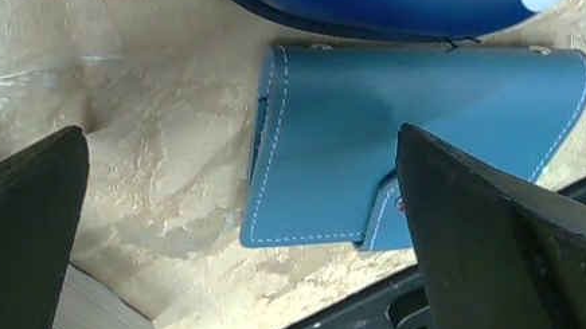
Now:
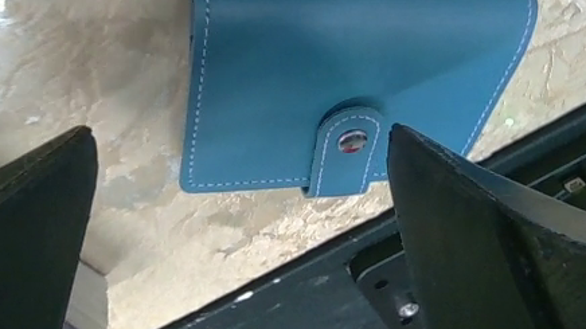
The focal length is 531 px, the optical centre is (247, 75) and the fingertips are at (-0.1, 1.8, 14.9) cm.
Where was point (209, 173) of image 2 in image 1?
[269, 228]
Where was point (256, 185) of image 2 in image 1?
[312, 240]
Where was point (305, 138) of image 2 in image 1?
[364, 197]
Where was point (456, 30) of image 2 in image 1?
[516, 97]
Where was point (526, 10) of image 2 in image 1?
[583, 77]
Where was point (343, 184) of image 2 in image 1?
[396, 240]
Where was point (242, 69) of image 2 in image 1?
[313, 133]
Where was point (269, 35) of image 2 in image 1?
[341, 102]
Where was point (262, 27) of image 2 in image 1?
[336, 95]
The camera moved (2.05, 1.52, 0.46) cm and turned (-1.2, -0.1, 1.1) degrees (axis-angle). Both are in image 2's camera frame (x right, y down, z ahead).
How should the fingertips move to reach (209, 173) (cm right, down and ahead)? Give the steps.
Match in image 1: (269, 228)
Lens distortion: small
With the camera's turn undone = (269, 228) rotated by (1.2, 0.1, -1.1) degrees = (273, 216)
Parallax in x = 273 − 209 = 64 px
Pixels from centre = 273 − 247 = 26 px
Depth = (focal length × move right − pixels from centre × move ahead) ÷ parallax = (531 × 2.05 − 26 × 0.46) ÷ 64 = (1088.55 − 11.96) ÷ 64 = 1076.59 ÷ 64 = 16.8 cm
Right of the camera = (x − centre x) × depth ÷ focal length = (209 − 247) × 16.8 ÷ 531 = -1.2 cm
Down from the camera = (y − centre y) × depth ÷ focal length = (173 − 75) × 16.8 ÷ 531 = 3.1 cm
From the fingertips = (right, down, depth) − fingertips = (-1.2, 3.1, 16.8) − (-0.1, 1.8, 14.9) = (-1.1, 1.3, 1.9) cm
Between the fingers? no
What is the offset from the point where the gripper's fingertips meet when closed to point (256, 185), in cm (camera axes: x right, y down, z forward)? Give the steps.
Match in image 1: (312, 240)
Lens distortion: small
With the camera's turn undone = (312, 240) rotated by (1.2, 0.1, -1.1) degrees = (316, 227)
Parallax in x = 316 − 256 = 60 px
Pixels from centre = 316 − 247 = 69 px
Depth = (focal length × move right − pixels from centre × move ahead) ÷ parallax = (531 × 2.05 − 69 × 0.46) ÷ 60 = (1088.55 − 31.74) ÷ 60 = 1056.81 ÷ 60 = 17.6 cm
Right of the camera = (x − centre x) × depth ÷ focal length = (256 − 247) × 17.6 ÷ 531 = 0.3 cm
Down from the camera = (y − centre y) × depth ÷ focal length = (185 − 75) × 17.6 ÷ 531 = 3.6 cm
From the fingertips = (right, down, depth) − fingertips = (0.3, 3.6, 17.6) − (-0.1, 1.8, 14.9) = (0.4, 1.8, 2.7) cm
Between the fingers? no
